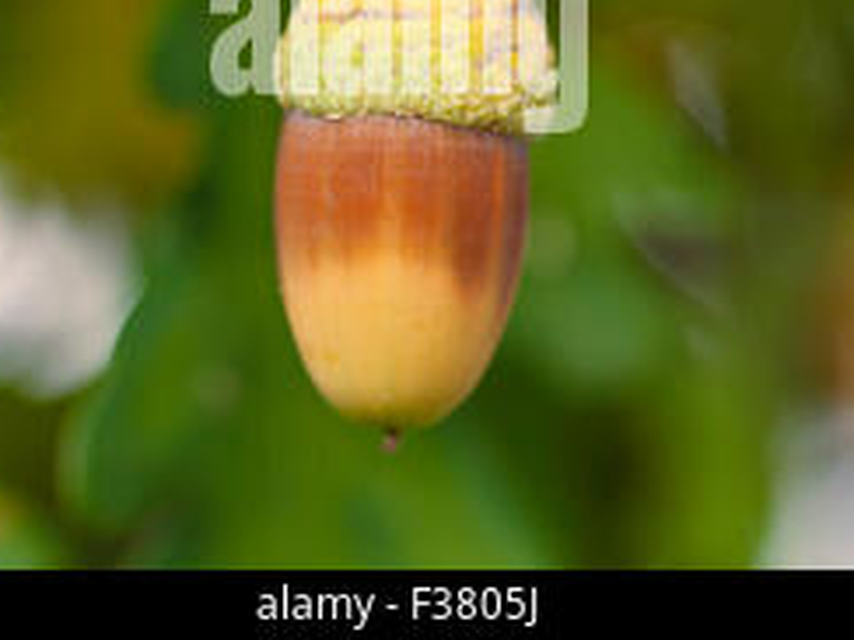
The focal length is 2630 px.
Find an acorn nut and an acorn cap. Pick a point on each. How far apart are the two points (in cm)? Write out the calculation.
Acorn nut: at (407, 176), depth ≈ 16.4 cm
Acorn cap: at (418, 43), depth ≈ 16.5 cm
Gap across the image ≈ 0.8 cm
Depth gap = 16.5 − 16.4 = 0.1 cm
Distance = √(gap across the image² + depth gap²) = √(0.8² + 0.1²) = 0.8 cm
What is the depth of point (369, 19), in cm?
16.5
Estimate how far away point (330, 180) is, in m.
0.163
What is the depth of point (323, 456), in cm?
21.0
